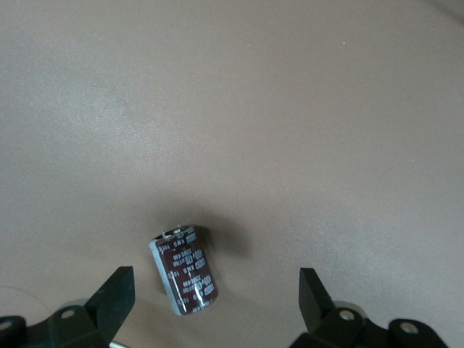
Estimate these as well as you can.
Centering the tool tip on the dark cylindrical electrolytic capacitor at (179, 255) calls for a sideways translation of 0.021 meters to the left.
